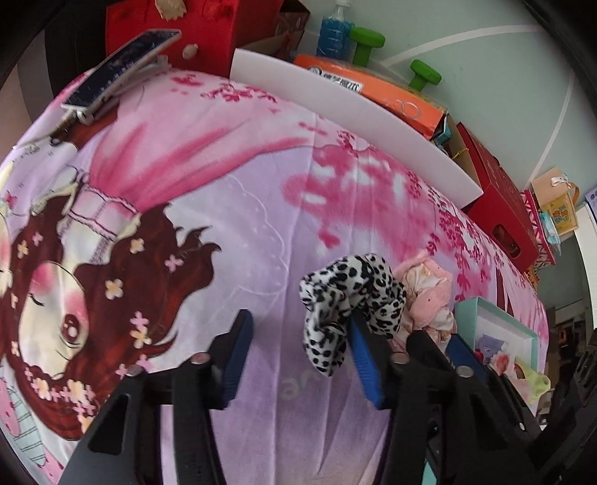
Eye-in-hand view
Relative to the camera, the leopard scrunchie located at (350,294) sits at a depth of 11.7 cm.
Relative to the camera, pixel (304,165) sits at a depth of 18.9 cm.
The distance from the camera to pixel (275,340) is 13.1 cm.
Out of pixel (366,222) and pixel (354,93), the one further from the camera is pixel (354,93).
The nearer to the camera, of pixel (376,221) and pixel (431,144), is pixel (376,221).
Along the camera's viewing axis, pixel (106,285) is 10.4 cm out.
